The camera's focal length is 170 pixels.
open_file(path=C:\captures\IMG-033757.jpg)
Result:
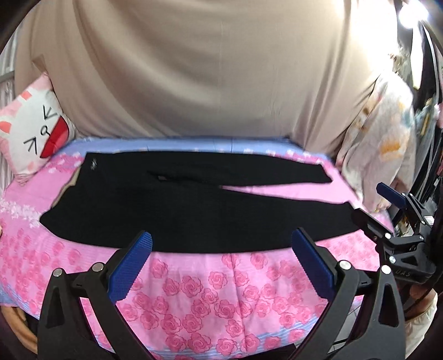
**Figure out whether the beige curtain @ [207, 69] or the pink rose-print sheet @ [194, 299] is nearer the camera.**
The pink rose-print sheet.

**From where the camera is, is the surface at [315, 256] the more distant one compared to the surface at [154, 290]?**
No.

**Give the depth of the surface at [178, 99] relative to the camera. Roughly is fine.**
0.45 m.

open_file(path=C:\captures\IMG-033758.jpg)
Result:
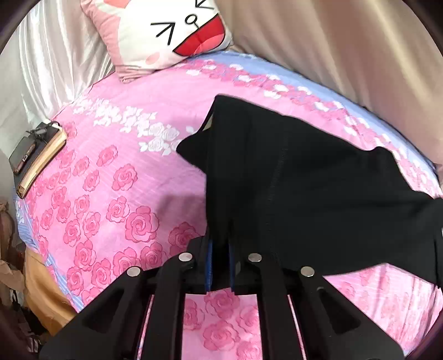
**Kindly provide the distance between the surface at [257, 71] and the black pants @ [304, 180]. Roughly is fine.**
0.34 m.

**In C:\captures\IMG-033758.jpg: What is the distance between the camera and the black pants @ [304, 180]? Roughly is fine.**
0.20 m.

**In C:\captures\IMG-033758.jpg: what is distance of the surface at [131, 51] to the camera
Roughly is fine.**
0.28 m.

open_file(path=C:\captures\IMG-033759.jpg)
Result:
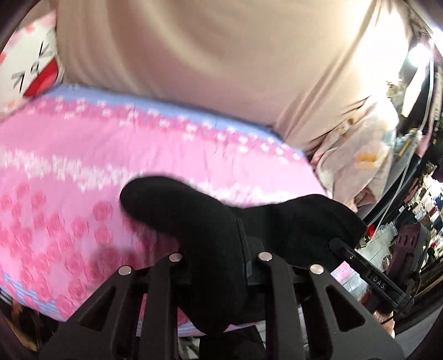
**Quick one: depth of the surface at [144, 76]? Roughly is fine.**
0.44 m.

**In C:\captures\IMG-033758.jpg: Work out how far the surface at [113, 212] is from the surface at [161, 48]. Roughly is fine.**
0.38 m.

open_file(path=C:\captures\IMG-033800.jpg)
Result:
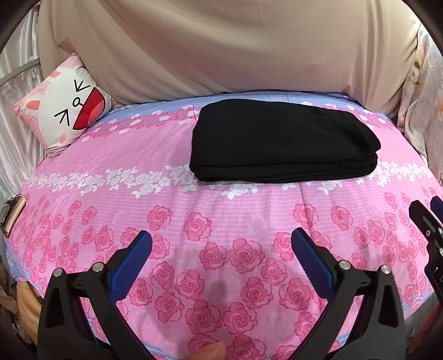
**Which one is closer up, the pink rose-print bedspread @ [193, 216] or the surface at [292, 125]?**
The pink rose-print bedspread @ [193, 216].

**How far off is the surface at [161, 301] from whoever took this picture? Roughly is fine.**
0.13 m.

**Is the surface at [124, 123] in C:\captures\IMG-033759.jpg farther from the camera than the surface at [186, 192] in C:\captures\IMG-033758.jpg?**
Yes.

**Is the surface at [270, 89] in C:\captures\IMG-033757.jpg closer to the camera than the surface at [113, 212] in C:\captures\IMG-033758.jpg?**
No.

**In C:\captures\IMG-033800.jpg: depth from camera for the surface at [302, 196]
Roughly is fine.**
0.21 m.

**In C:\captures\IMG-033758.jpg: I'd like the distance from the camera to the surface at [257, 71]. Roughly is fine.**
0.38 m.

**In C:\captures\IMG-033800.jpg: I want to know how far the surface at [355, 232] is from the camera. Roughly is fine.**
0.16 m.

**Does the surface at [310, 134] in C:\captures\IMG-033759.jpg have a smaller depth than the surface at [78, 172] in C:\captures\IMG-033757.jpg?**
No.

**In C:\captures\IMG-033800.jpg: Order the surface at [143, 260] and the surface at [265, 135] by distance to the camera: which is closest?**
The surface at [143, 260].

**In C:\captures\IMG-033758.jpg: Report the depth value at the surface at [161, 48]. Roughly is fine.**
0.30 m.

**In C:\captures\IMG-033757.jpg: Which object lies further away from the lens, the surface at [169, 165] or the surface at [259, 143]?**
The surface at [259, 143].

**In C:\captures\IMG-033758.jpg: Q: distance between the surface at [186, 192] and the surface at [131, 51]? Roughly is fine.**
0.38 m.

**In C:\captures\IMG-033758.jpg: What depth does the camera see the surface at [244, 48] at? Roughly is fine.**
0.42 m.

